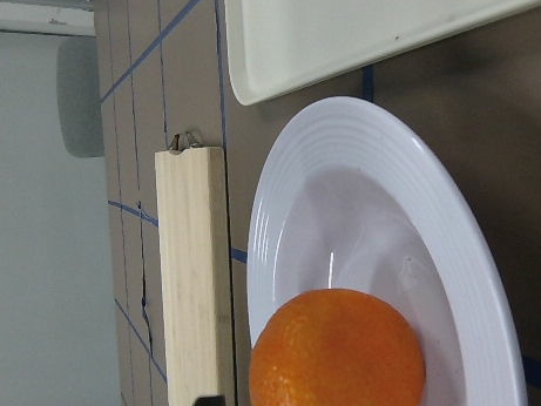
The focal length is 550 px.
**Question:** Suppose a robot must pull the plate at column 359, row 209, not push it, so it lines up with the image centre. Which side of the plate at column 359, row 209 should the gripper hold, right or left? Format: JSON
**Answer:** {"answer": "left"}

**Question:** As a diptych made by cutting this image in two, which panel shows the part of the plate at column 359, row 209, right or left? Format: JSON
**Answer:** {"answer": "right"}

